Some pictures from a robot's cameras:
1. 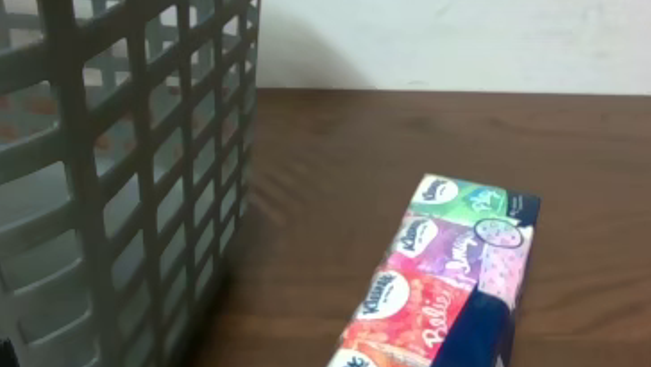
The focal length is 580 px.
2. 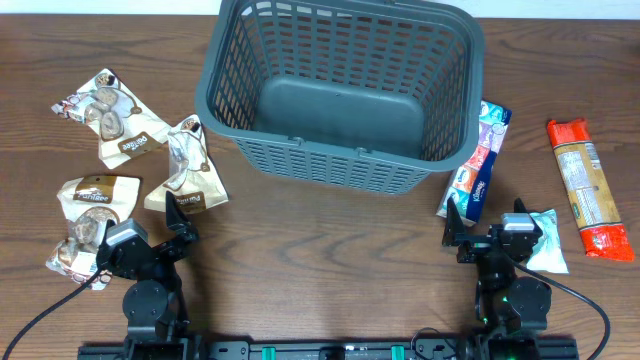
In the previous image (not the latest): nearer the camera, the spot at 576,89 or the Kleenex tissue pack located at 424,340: The Kleenex tissue pack located at 424,340.
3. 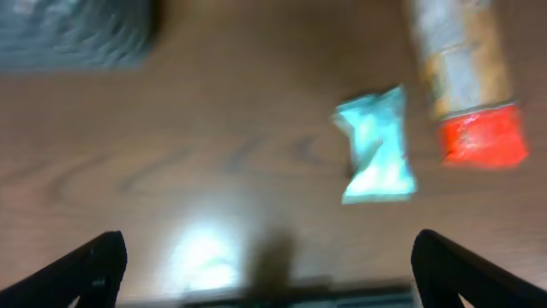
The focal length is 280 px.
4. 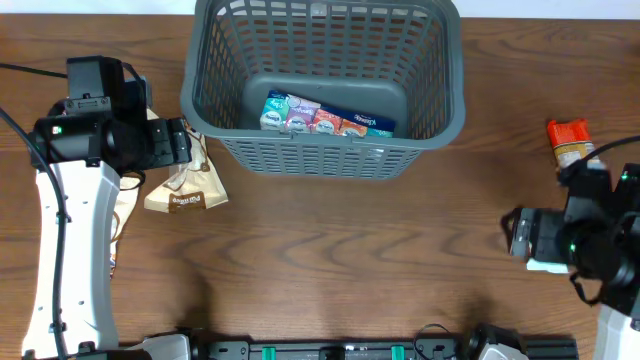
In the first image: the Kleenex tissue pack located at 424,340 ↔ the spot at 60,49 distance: 18.0 centimeters.
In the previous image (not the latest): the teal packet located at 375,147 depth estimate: 32.1 centimeters.
